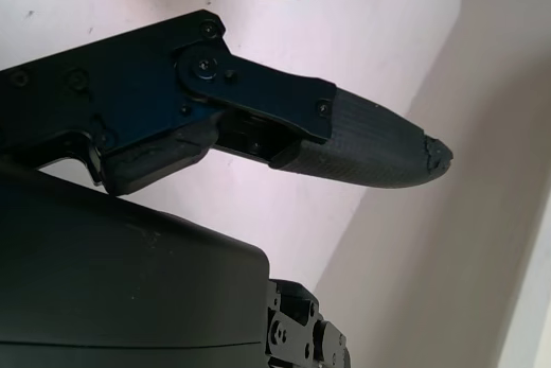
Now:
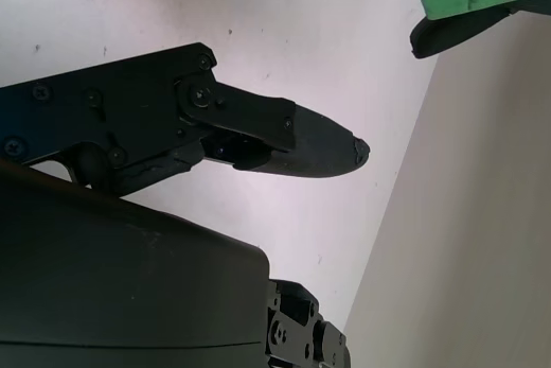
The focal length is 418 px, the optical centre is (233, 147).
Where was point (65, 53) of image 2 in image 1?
[54, 24]
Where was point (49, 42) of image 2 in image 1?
[42, 11]
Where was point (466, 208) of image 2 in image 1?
[417, 258]
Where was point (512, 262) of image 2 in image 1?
[452, 316]
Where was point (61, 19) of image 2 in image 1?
out of view
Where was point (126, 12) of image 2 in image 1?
[117, 1]
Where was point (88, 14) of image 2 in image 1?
out of view
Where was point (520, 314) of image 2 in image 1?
[452, 367]
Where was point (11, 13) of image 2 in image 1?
out of view
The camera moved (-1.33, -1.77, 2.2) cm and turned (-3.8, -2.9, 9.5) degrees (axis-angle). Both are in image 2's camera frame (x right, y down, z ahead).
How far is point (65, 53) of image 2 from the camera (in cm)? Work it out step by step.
Match in image 1: (54, 24)
Lens distortion: small
With the camera's turn undone = (54, 24) rotated by (3.8, 2.9, -9.5) degrees = (55, 26)
Parallax in y = 26 - 53 = -27 px
Pixels from centre = 26 - 147 = -121 px
Depth = (focal length * move down - pixels from centre * move ahead) / parallax = (418 * (-1.77) - (-121) * 2.2) / (-27) = (-739.86 - (-266.2)) / (-27) = -473.66 / (-27) = 17.5 cm
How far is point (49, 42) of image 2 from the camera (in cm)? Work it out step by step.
Match in image 1: (42, 11)
Lens distortion: small
With the camera's turn undone = (42, 11) rotated by (3.8, 2.9, -9.5) degrees = (41, 15)
Parallax in y = 15 - 42 = -27 px
Pixels from centre = 15 - 147 = -132 px
Depth = (focal length * move down - pixels from centre * move ahead) / parallax = (418 * (-1.77) - (-132) * 2.2) / (-27) = (-739.86 - (-290.4)) / (-27) = -449.46 / (-27) = 16.6 cm
